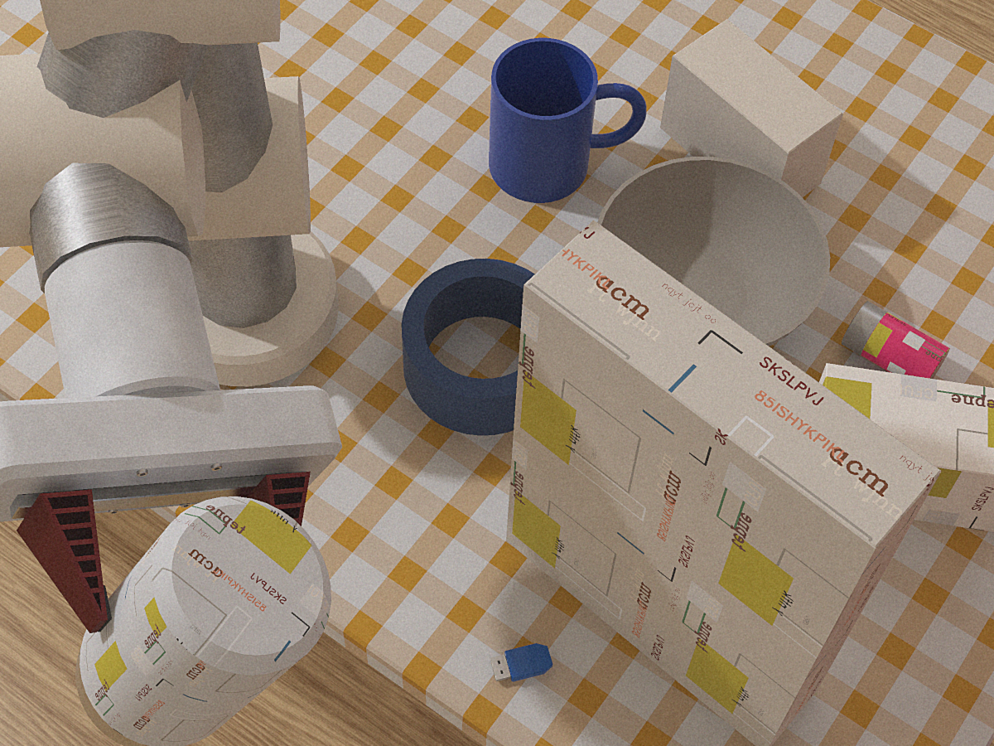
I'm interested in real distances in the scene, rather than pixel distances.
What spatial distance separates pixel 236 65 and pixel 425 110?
380 mm

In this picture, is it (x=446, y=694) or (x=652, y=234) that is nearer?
(x=446, y=694)

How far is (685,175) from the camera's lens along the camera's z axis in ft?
3.583

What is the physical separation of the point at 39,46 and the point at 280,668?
702 millimetres

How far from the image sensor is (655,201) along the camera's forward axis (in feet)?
3.595

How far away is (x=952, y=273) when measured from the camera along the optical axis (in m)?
1.109

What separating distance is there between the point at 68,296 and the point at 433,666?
1.137 feet

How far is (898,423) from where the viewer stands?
3.169 ft

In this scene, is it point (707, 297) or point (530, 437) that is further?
point (707, 297)

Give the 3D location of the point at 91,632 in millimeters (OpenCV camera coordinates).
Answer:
(-170, 108, 680)

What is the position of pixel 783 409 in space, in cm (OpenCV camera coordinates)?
(12.7, 1.6, 72.4)

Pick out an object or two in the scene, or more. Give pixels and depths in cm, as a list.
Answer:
- block (748,108): 107.8 cm
- plug (522,662): 95.2 cm

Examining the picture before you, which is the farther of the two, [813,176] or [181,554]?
[813,176]

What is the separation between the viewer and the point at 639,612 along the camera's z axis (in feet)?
3.033

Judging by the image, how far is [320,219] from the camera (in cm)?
111.9

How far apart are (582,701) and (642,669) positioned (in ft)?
0.135

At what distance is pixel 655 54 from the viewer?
3.946 feet

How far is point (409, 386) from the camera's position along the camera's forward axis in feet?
3.420
